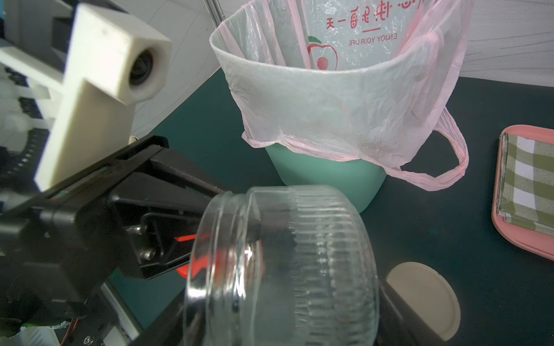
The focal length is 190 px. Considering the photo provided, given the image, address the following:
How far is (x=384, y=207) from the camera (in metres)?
0.332

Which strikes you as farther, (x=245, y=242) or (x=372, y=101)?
(x=372, y=101)

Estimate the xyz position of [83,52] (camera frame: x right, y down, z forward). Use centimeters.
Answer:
(-7.7, -4.2, 7.4)

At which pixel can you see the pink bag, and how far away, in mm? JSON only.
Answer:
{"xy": [345, 99], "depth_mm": 136}

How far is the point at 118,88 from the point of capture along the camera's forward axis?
0.080 metres

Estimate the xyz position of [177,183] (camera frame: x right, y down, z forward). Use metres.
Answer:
(-0.066, 0.009, 0.120)

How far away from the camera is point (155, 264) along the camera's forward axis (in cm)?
11.6

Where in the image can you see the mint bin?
(327, 179)

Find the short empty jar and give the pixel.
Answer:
(285, 263)

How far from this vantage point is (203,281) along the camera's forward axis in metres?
0.067

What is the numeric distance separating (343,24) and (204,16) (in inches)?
24.64

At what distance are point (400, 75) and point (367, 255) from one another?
0.110 meters

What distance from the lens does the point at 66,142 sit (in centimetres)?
8.8

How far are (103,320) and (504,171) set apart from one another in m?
0.692

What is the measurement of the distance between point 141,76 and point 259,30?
19.8 centimetres

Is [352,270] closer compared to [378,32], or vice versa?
[352,270]

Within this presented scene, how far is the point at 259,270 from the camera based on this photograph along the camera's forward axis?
0.229ft

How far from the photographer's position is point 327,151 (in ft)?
0.601

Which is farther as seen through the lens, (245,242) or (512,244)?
(512,244)

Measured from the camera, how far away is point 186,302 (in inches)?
2.59
